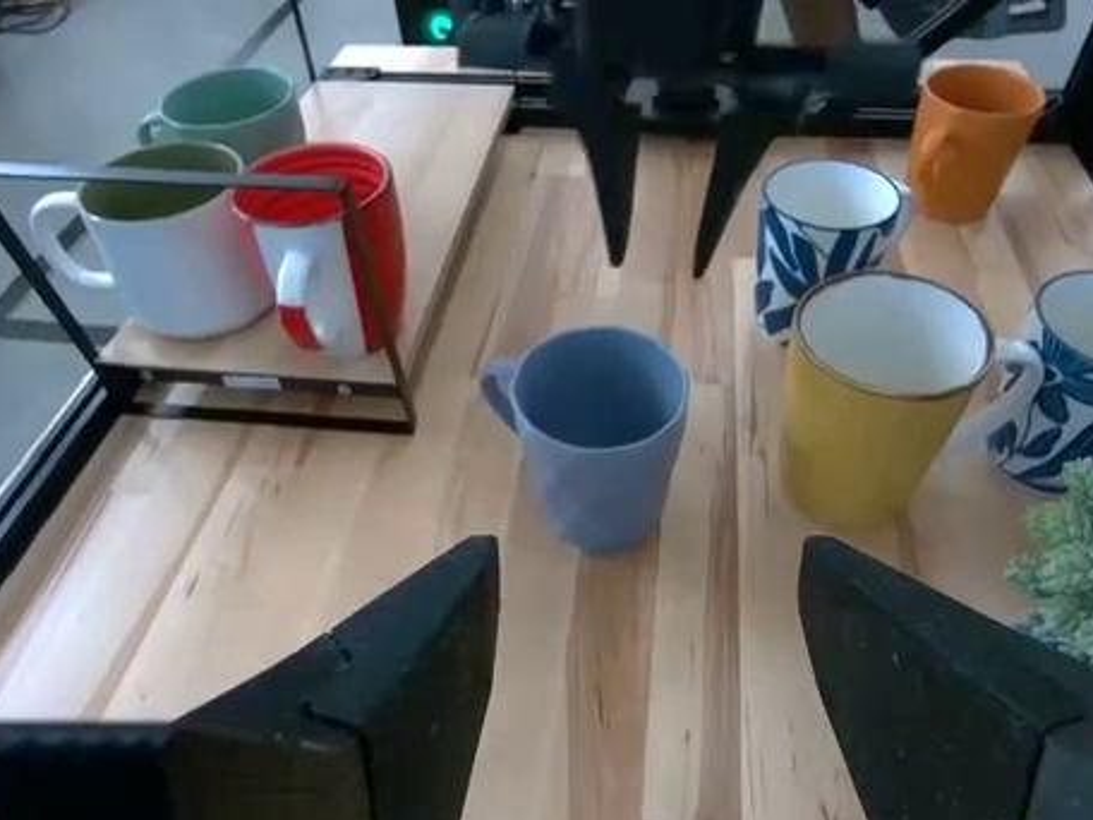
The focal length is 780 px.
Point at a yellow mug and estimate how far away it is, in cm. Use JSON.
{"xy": [897, 348], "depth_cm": 40.8}
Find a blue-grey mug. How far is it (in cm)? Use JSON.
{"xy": [593, 396], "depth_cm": 43.8}
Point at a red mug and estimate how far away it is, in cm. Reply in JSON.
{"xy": [327, 312], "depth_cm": 42.2}
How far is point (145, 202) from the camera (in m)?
0.440
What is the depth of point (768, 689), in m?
0.380
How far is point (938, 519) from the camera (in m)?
0.445
